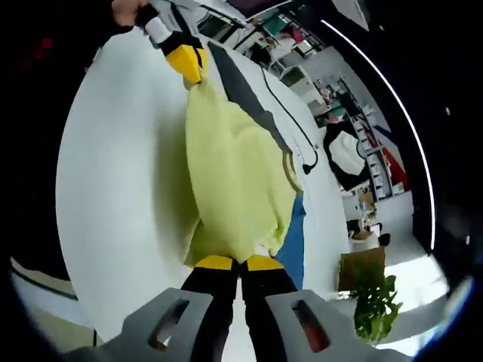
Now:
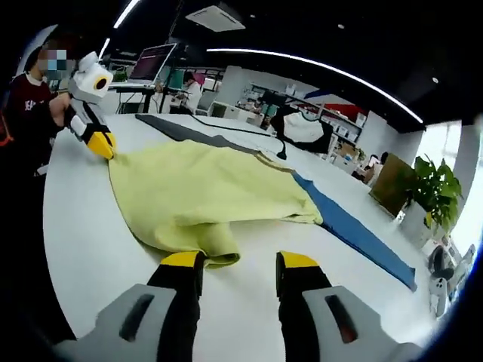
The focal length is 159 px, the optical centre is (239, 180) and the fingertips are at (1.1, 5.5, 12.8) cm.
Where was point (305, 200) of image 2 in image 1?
[283, 228]
